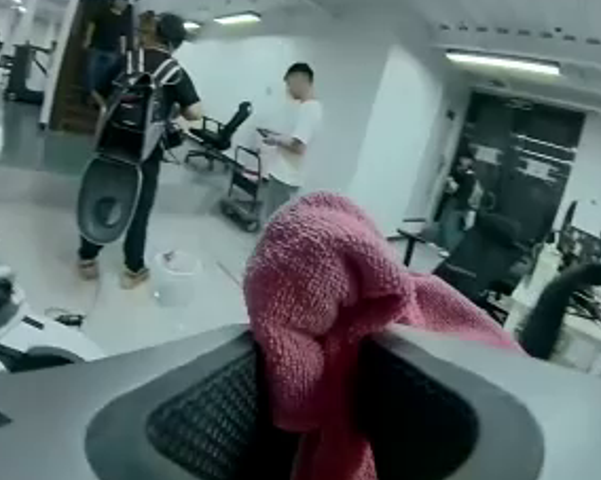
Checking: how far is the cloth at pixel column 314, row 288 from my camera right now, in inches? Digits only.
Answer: 3.5
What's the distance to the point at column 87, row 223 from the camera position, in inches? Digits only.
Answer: 62.5
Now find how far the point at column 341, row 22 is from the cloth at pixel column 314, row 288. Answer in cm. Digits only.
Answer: 414.4
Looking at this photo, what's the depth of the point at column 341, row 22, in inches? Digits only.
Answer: 128.1
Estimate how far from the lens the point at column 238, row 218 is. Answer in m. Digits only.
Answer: 3.586
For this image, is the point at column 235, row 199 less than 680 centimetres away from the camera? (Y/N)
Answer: Y
